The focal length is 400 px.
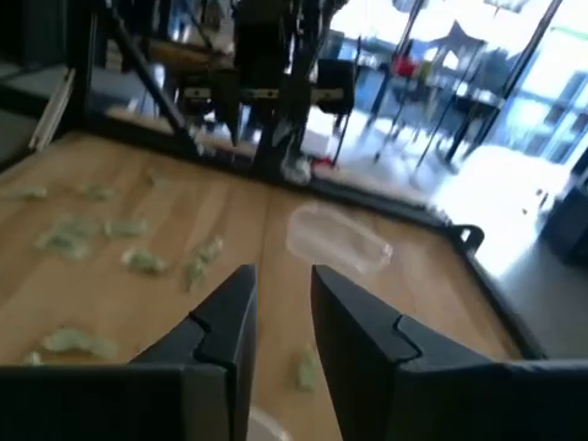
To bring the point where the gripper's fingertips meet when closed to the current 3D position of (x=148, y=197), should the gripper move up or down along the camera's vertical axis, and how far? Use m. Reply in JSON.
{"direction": "up", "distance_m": 0.052}

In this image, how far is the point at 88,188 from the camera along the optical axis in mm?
549

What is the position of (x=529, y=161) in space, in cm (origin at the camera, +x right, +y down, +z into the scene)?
(262.7, -66.6, 472.2)

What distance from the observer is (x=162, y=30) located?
1801 millimetres

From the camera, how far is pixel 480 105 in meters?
4.291

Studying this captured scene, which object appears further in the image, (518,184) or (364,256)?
(518,184)

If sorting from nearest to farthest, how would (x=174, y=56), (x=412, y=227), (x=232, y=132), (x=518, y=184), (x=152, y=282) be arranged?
(x=232, y=132)
(x=152, y=282)
(x=412, y=227)
(x=174, y=56)
(x=518, y=184)

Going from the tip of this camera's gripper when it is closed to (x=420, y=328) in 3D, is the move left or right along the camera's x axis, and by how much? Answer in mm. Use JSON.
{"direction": "right", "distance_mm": 23}

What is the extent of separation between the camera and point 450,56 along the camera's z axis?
4.117 m

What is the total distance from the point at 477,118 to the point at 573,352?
2.834 metres

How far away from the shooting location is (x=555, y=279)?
2.928 metres

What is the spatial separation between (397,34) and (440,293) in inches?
158.81

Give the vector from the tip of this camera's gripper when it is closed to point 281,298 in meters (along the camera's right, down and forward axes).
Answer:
(-0.016, 0.075, 0.370)

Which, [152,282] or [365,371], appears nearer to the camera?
[365,371]

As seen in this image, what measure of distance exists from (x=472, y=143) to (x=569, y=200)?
4.137 feet

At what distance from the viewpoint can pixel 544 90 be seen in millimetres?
4185

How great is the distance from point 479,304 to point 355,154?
133.79 inches

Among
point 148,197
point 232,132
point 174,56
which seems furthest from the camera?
point 174,56

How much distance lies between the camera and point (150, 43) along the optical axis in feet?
5.148

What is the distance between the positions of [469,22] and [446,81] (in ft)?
1.823

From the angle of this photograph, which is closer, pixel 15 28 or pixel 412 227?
pixel 412 227

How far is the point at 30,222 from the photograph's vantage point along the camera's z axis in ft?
1.468

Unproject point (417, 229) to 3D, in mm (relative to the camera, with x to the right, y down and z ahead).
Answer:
(230, 17, 781)

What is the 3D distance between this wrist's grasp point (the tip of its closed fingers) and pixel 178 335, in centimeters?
4.8

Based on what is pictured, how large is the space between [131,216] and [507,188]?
4.656m

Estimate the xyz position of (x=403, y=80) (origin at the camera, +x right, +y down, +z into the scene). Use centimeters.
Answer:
(111.6, -144.4, 422.3)

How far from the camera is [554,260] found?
325.0cm
